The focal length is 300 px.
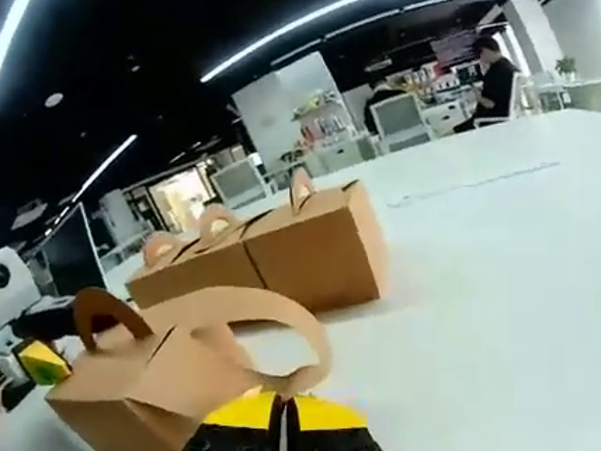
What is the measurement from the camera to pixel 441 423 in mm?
107

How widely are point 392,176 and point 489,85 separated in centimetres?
181.2

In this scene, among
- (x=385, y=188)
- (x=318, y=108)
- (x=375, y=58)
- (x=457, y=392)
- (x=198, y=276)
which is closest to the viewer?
(x=457, y=392)

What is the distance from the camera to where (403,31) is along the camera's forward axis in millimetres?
4506

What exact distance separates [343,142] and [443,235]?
299.6 centimetres

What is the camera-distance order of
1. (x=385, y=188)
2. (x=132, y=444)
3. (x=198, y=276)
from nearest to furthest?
(x=132, y=444)
(x=198, y=276)
(x=385, y=188)

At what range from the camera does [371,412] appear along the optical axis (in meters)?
0.133

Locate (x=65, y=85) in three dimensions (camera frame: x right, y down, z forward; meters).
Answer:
(-2.317, -1.522, 2.046)

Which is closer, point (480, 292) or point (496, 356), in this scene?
point (496, 356)

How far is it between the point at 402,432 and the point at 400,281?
0.145 meters

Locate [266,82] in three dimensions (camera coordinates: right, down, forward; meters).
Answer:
(-0.534, -2.398, 4.516)

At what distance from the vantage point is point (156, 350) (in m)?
0.114

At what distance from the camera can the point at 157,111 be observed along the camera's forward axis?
3.960 m

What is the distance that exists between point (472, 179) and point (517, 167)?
0.083 meters

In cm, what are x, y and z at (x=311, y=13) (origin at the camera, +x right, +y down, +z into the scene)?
(17.9, -272.8, 308.9)

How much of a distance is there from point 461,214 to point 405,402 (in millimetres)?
251

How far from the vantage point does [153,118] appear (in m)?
4.060

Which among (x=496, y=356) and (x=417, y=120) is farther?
(x=417, y=120)

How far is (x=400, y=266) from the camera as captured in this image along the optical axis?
267mm

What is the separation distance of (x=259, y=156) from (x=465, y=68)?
348.5 cm

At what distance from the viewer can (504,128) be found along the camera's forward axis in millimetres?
690

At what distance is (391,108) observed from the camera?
2316mm
